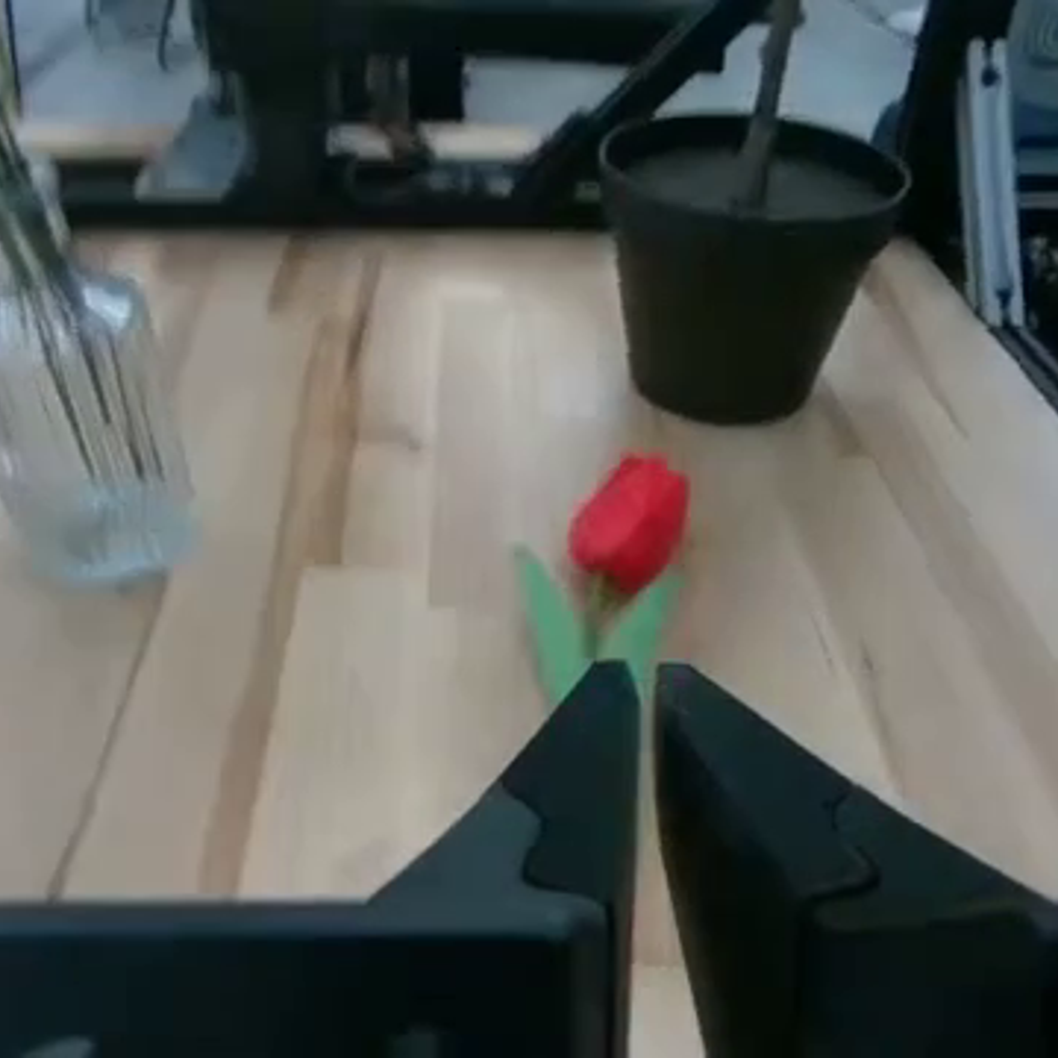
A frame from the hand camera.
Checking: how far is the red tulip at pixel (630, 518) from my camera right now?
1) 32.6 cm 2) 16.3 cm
1
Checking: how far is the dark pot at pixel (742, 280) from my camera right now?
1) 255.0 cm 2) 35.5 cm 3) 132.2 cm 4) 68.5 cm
2
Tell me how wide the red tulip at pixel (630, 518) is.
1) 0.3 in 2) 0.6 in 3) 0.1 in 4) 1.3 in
4
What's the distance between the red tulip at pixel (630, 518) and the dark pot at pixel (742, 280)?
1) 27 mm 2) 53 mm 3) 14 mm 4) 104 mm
4
